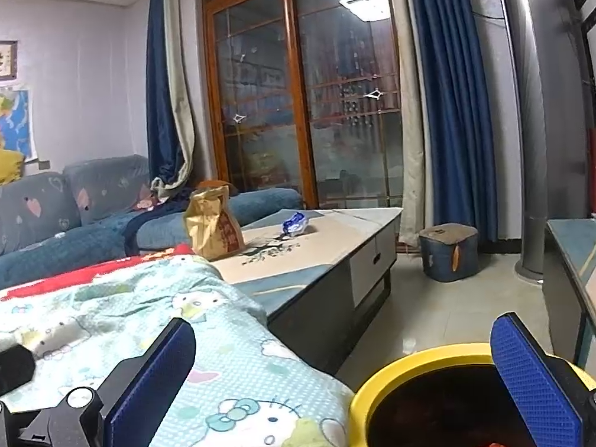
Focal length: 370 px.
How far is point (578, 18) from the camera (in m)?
1.376
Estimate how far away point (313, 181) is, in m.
2.712
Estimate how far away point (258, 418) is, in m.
0.256
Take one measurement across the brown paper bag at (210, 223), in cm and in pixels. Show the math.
True size ≈ 17.5 cm
Opposite edges: (187, 231), (234, 216)
Size in the image = √((234 - 187)² + (231 - 216)²) = 49 px
